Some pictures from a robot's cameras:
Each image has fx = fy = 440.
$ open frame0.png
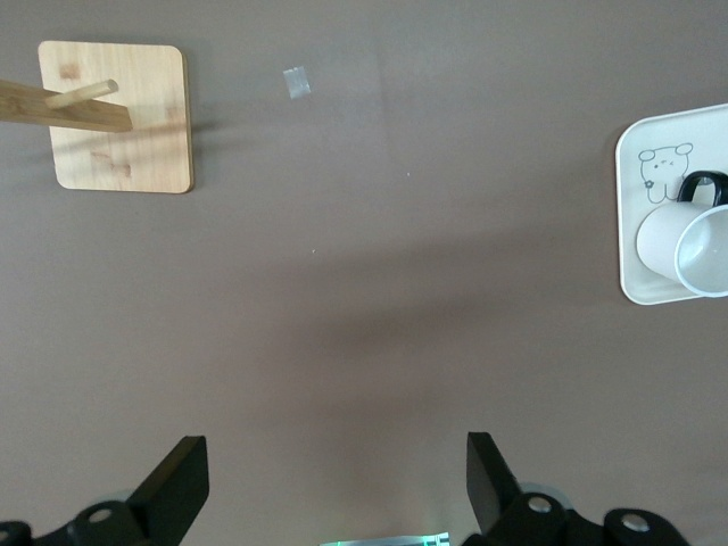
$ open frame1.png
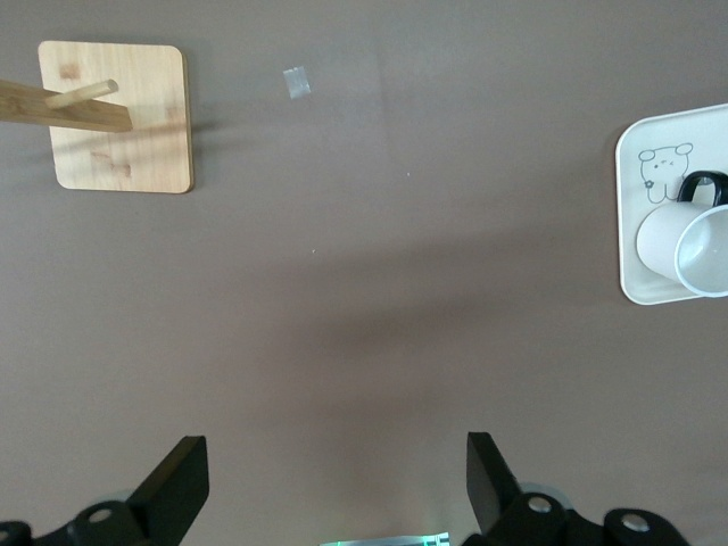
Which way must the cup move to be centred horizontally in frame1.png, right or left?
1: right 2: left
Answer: 2
